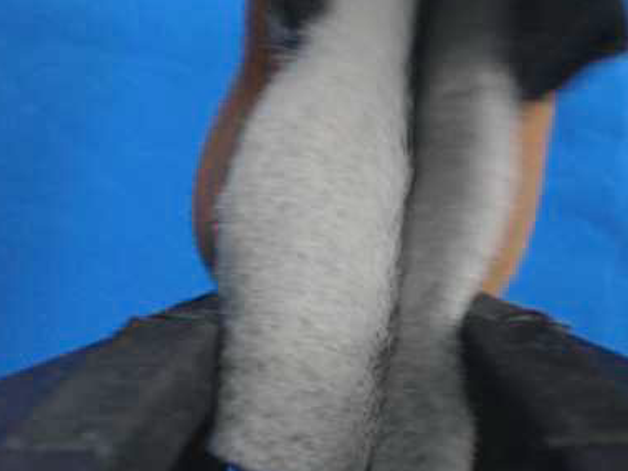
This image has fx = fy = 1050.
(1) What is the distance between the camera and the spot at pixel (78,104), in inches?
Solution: 10.9 inches.
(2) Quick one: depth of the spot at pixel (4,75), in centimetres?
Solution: 27.7 centimetres.
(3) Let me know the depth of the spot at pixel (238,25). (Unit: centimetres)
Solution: 28.9 centimetres.
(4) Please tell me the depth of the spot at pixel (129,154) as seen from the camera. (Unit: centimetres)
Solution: 27.5 centimetres.
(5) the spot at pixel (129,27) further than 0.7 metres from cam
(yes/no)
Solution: No.
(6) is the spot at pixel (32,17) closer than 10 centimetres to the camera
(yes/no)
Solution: No.
